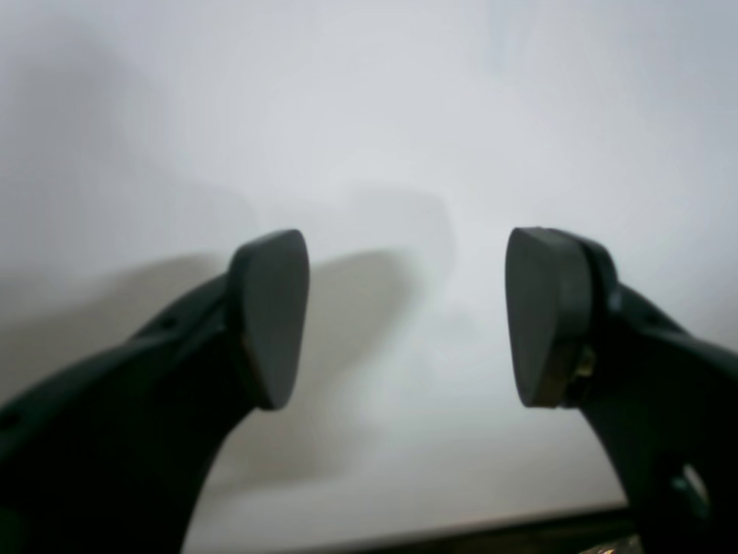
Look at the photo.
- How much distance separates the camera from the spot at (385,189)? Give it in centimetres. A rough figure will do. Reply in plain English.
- Approximately 16 cm.
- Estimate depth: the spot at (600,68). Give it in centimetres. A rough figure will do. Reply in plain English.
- About 12 cm from the camera.
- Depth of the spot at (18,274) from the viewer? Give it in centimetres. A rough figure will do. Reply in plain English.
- It's roughly 22 cm from the lens.
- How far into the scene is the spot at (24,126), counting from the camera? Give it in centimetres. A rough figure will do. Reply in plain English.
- That's 20 cm.
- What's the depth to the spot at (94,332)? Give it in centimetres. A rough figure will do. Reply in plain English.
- Close to 21 cm.
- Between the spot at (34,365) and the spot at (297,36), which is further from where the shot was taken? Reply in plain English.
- Probably the spot at (34,365).
